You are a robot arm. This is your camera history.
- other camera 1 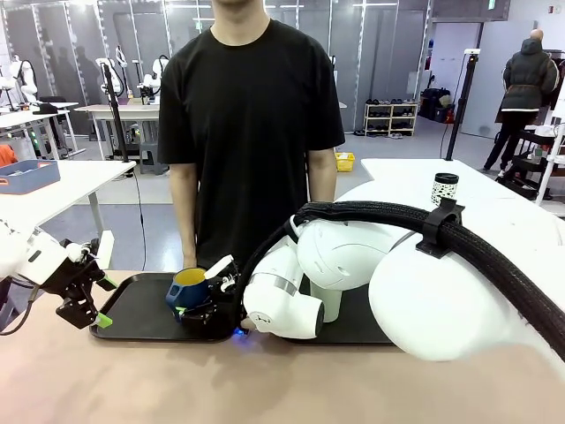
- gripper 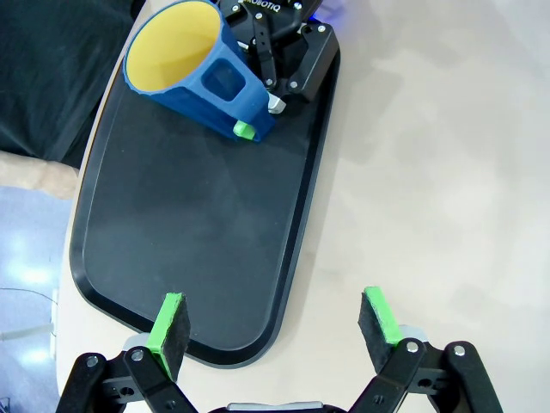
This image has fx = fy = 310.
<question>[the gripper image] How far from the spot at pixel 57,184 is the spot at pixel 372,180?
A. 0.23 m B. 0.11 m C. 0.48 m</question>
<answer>C</answer>
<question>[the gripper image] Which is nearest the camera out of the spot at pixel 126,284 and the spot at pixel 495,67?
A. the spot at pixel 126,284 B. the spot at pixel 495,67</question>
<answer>B</answer>
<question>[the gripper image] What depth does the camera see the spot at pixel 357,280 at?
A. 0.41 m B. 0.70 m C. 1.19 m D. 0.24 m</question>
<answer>D</answer>
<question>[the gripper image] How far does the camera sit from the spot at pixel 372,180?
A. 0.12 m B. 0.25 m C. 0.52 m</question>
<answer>B</answer>
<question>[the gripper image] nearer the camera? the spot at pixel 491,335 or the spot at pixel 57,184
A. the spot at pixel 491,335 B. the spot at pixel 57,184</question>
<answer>A</answer>
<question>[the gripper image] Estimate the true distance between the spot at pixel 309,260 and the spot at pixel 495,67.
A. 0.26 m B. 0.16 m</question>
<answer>A</answer>
